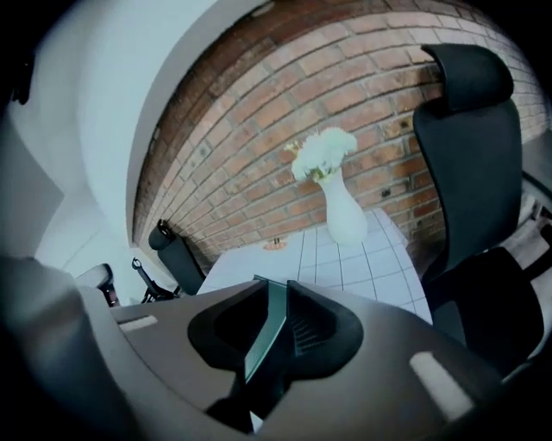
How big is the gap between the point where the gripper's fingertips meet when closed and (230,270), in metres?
0.528

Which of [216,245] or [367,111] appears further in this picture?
[216,245]

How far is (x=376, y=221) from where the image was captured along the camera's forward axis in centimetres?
33.0

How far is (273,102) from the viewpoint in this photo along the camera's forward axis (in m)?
0.282

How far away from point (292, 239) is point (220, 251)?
0.520 metres

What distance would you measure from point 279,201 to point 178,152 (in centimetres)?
47.2

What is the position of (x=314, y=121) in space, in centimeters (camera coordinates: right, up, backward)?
(9.6, 25.3, -28.9)

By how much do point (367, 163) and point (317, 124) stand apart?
0.177 metres

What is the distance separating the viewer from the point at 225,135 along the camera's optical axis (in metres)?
0.363

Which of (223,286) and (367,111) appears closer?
(367,111)

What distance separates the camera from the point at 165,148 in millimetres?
435

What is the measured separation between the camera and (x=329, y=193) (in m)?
0.280

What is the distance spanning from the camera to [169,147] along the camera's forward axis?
429 millimetres

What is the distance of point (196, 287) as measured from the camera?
82.6 centimetres

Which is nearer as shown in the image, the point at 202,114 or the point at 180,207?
the point at 202,114

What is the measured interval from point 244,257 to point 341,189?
49.9 cm

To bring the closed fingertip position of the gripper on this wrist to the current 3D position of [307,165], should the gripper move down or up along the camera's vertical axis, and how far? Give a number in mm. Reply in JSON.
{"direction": "up", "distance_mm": 146}

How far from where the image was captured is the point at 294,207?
0.457 metres

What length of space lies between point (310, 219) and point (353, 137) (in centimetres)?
30.4

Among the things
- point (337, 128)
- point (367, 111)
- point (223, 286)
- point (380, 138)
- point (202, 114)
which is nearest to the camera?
point (337, 128)

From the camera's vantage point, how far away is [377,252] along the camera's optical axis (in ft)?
0.862

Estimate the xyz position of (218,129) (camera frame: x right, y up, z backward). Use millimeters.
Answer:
(-192, 285, -355)

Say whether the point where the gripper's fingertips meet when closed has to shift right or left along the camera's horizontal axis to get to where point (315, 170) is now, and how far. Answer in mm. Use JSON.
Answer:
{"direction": "right", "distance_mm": 76}

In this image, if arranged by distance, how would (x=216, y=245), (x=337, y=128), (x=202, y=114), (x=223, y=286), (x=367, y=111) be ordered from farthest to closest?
(x=216, y=245) → (x=223, y=286) → (x=202, y=114) → (x=367, y=111) → (x=337, y=128)

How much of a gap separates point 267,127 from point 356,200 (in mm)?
351

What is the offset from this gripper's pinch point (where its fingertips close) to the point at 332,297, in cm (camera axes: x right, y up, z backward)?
(4.2, 0.2, 3.5)

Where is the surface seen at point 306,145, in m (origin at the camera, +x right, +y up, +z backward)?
(0.056, 0.140, -0.230)
